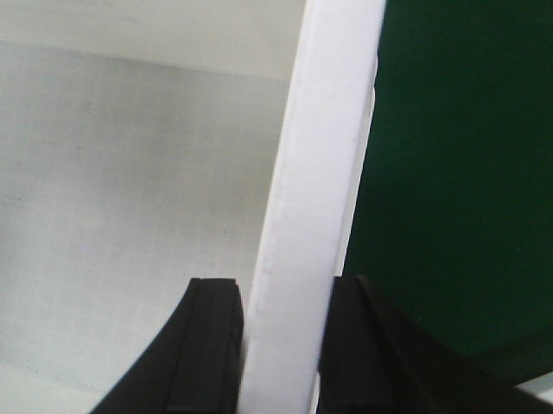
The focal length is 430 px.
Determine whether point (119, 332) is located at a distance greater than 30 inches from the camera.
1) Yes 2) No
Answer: 2)
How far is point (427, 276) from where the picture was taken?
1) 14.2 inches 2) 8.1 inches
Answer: 1)
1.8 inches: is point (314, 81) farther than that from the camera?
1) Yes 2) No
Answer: 1)
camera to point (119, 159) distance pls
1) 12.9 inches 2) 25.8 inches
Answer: 1)
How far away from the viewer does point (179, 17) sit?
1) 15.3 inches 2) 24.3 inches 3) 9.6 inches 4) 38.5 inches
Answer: 3)
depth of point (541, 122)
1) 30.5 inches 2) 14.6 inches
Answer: 2)
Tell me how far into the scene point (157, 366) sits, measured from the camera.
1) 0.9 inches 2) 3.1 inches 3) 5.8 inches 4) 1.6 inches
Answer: 2)
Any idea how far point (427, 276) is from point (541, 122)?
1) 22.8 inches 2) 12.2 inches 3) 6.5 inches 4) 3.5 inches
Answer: 3)
